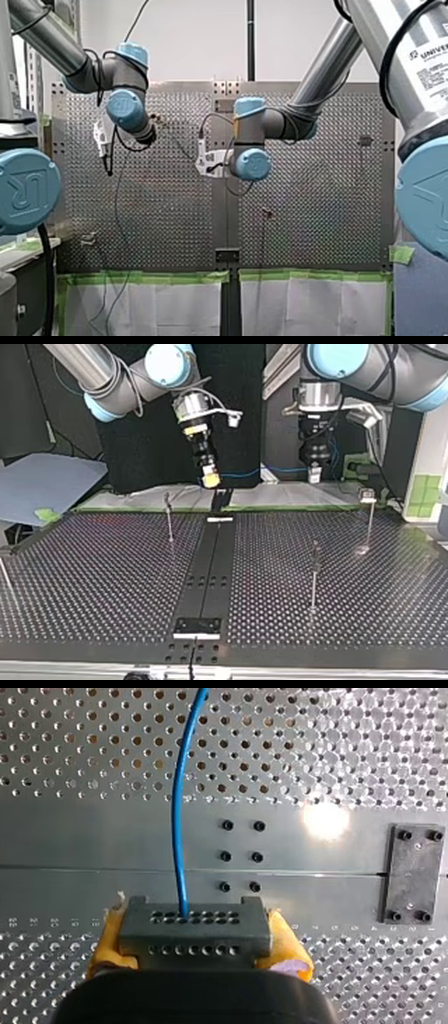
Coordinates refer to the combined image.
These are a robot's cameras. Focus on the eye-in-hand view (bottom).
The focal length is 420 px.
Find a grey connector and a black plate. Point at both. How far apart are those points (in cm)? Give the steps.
Grey connector: at (195, 931), depth ≈ 11.3 cm
Black plate: at (415, 873), depth ≈ 41.4 cm
Gap in the image plane ≈ 22.0 cm
Depth gap = 41.4 - 11.3 = 30.1 cm
Distance = √(gap in the image plane² + depth gap²) = √(22.0² + 30.1²) = 37.3 cm
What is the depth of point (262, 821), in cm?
40.3
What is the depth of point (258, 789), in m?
0.397
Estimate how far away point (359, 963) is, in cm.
43.6
